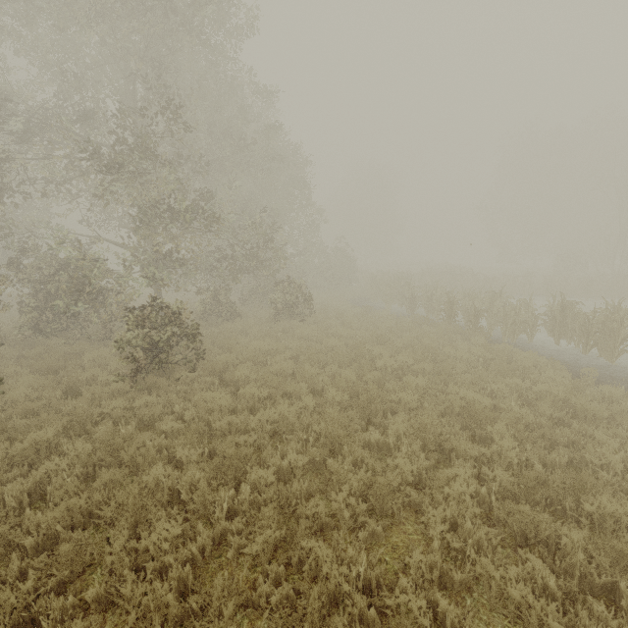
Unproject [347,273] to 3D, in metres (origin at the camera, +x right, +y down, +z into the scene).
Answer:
(3.03, -3.65, 28.11)

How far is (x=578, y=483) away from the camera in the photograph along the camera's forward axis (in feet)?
14.6

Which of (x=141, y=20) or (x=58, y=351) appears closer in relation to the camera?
(x=58, y=351)

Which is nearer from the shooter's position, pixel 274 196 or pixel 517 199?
pixel 274 196

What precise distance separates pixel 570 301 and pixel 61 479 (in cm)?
1582

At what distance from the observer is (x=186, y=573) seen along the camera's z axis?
11.7 feet

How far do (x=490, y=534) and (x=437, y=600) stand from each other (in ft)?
3.45

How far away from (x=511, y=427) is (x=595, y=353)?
8.49m

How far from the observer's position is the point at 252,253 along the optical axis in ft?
49.4

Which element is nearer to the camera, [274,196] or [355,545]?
[355,545]

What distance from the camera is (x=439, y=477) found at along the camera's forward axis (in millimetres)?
4656

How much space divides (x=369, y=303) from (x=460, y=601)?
19.5 metres

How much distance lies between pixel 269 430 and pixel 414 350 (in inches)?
248

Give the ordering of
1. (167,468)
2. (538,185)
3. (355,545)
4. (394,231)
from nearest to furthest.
(355,545) < (167,468) < (538,185) < (394,231)

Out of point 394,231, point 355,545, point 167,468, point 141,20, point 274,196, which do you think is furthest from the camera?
point 394,231

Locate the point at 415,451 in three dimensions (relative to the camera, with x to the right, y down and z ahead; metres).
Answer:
(1.76, 2.39, 5.44)

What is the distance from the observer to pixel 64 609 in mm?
3283

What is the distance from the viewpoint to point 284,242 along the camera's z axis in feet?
53.3

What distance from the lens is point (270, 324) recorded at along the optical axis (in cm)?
1505

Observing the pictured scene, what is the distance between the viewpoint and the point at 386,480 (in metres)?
4.78
